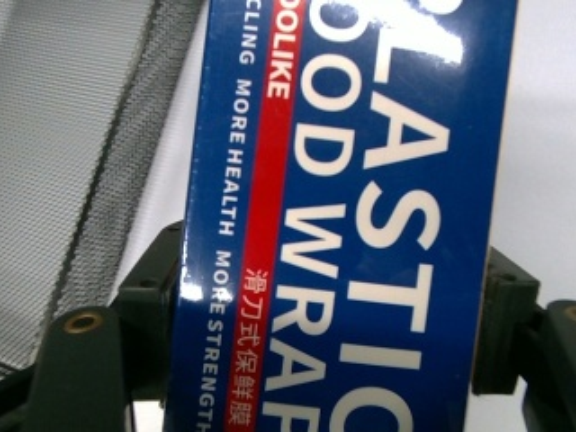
sensor-to-point at (296, 288) distance = 6.7 centimeters
the point at (193, 317) z distance from camera = 6.8 centimeters
the point at (297, 414) camera range = 6.8 centimeters
more distant: the point at (148, 107) or the point at (276, 96) = the point at (148, 107)
